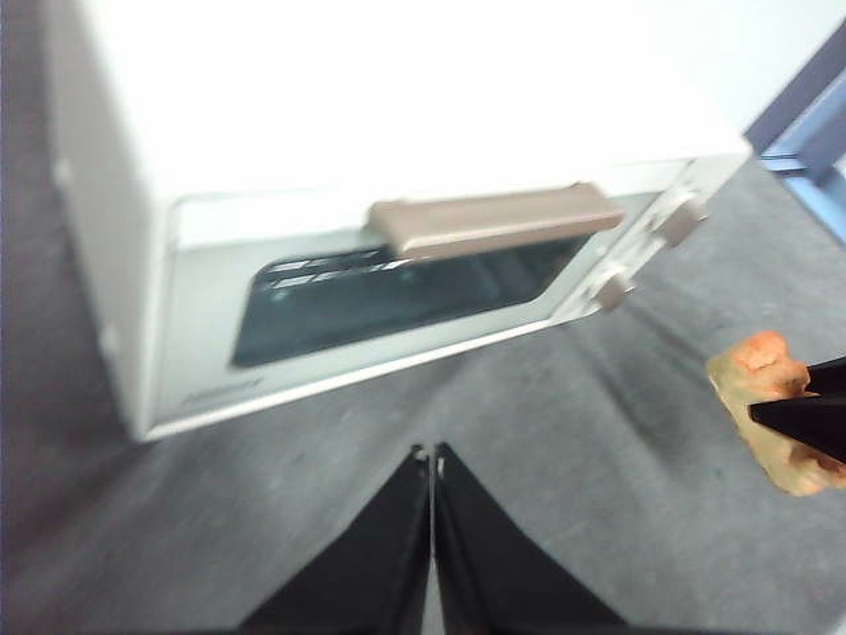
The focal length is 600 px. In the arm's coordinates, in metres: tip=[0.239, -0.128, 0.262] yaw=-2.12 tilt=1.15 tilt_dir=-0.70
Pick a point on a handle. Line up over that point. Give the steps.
Handle: pixel (492, 218)
Spot straight below the gripper: below the image
Error right in the image: about 0.038 m
Error up in the image: about 0.146 m
Image right, in the arm's axes = (cos(yaw), sin(yaw)) = (cos(-2.12), sin(-2.12)) = (-0.522, -0.853)
Image up, in the arm's axes = (-sin(yaw), cos(yaw)) = (0.853, -0.522)
Move = error right * image right + error up * image up = 0.038 * (-0.522, -0.853) + 0.146 * (0.853, -0.522) = (0.105, -0.109) m
New position = tip + move = (0.239, -0.128) + (0.105, -0.109) = (0.344, -0.237) m
Length of the move = sqrt(0.105^2 + (-0.109)^2) = 0.151 m
Lined up before moving (within 0.02 m)? 0.151 >= 0.02, so no
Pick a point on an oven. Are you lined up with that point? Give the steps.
Oven: pixel (398, 159)
Spot straight below the gripper: below the image
Error right in the image: about -0.009 m
Error up in the image: about 0.147 m
Image right, in the arm's axes = (cos(yaw), sin(yaw)) = (cos(-2.12), sin(-2.12)) = (-0.522, -0.853)
Image up, in the arm's axes = (-sin(yaw), cos(yaw)) = (0.853, -0.522)
Move = error right * image right + error up * image up = -0.009 * (-0.522, -0.853) + 0.147 * (0.853, -0.522) = (0.130, -0.069) m
New position = tip + move = (0.239, -0.128) + (0.130, -0.069) = (0.369, -0.197) m
Length of the move = sqrt(0.130^2 + (-0.069)^2) = 0.147 m
Lined up (within 0.02 m)? 0.147 >= 0.02, so no
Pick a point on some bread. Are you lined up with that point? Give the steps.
Bread: pixel (743, 388)
Spot straight below the gripper: below the image
Error right in the image: about 0.243 m
Error up in the image: about 0.165 m
Image right, in the arm's axes = (cos(yaw), sin(yaw)) = (cos(-2.12), sin(-2.12)) = (-0.522, -0.853)
Image up, in the arm's axes = (-sin(yaw), cos(yaw)) = (0.853, -0.522)
Move = error right * image right + error up * image up = 0.243 * (-0.522, -0.853) + 0.165 * (0.853, -0.522) = (0.014, -0.293) m
New position = tip + move = (0.239, -0.128) + (0.014, -0.293) = (0.253, -0.421) m
Length of the move = sqrt(0.014^2 + (-0.293)^2) = 0.293 m
Lined up (within 0.02 m)? 0.293 >= 0.02, so no
